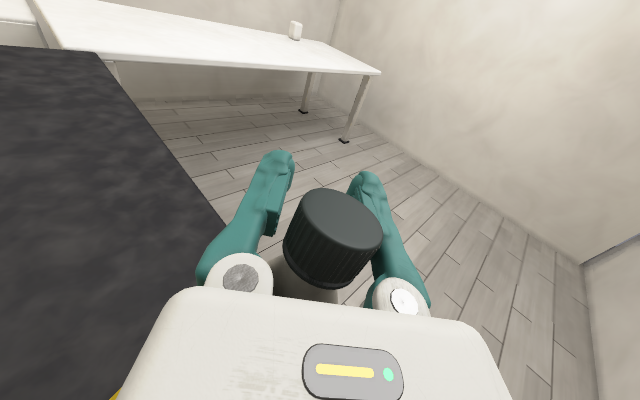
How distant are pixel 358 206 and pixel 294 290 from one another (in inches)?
1.58

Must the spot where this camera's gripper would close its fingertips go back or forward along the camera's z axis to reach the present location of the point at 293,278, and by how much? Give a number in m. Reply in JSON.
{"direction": "back", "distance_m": 0.039}

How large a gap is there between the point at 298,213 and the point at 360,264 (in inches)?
1.05

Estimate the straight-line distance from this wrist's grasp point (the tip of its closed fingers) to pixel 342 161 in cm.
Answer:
210.4

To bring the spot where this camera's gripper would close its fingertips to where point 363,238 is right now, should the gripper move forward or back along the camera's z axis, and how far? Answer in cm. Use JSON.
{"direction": "back", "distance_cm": 5.0}

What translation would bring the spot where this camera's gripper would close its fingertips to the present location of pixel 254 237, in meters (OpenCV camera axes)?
(-0.023, 0.024, -0.046)

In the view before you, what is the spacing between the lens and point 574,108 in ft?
5.61

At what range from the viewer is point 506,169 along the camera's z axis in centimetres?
211.2

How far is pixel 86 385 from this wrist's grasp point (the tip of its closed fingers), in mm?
329

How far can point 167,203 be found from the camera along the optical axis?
0.41 m

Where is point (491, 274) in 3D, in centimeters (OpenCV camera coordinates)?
(121.7, 52.9, 160.6)

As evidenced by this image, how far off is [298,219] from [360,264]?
25 millimetres

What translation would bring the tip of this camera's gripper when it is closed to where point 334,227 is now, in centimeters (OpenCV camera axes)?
(0.4, 2.0, -5.1)

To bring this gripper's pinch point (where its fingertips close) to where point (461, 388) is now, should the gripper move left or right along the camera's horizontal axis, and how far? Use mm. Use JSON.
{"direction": "right", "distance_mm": 27}

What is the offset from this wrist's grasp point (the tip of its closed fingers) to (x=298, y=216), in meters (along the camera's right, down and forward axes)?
(-0.008, 0.017, -0.048)

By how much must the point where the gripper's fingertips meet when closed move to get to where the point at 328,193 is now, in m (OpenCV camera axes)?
(0.003, 0.009, -0.036)

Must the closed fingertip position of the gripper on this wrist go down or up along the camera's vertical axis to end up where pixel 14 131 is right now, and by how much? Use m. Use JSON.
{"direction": "up", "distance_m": 0.122}

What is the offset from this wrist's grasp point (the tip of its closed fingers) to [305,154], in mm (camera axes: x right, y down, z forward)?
(-135, -409, 1970)

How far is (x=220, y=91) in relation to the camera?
238.7 cm

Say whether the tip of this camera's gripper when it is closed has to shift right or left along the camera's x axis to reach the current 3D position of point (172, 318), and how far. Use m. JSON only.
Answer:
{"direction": "left", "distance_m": 0.027}
